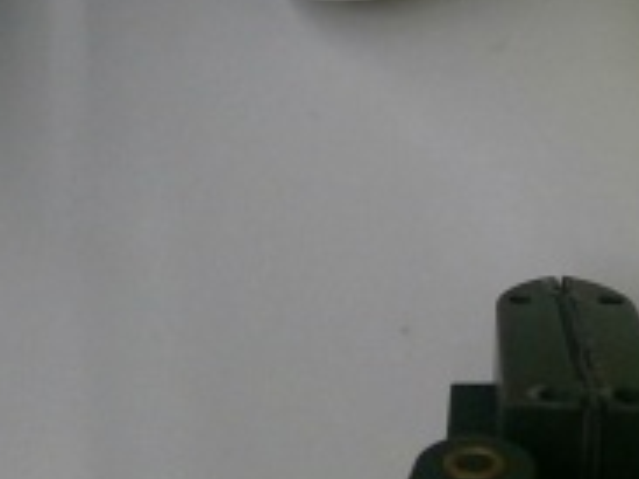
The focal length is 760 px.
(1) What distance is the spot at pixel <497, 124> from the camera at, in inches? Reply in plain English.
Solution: It's about 5.5 in away.
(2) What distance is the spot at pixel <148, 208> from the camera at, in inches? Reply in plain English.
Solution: It's about 6.4 in away.
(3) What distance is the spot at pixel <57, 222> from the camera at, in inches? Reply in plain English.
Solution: It's about 6.7 in away.
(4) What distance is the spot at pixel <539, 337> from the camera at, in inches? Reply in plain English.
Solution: It's about 3.3 in away.
